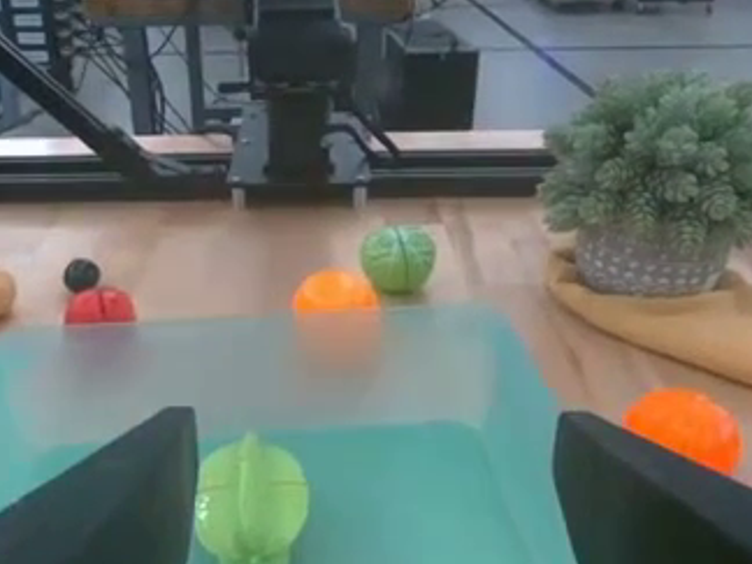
Turn the picture a full 360 degrees. Is the orange at pixel [674, 414] now to the left or right of the green fruit at pixel [395, 256]? right
From the camera's angle, does the green fruit at pixel [395, 256] head right if it's pushed away from the orange at pixel [674, 414]? no
If the gripper's shell got scuffed by the bushy plant, which side, right or left in the camera's view, would the scuff least likely be on? left
In photo terms, if a rope tied to the bushy plant is pulled rightwards, does the bushy plant move away from the centre or toward the centre? away from the centre
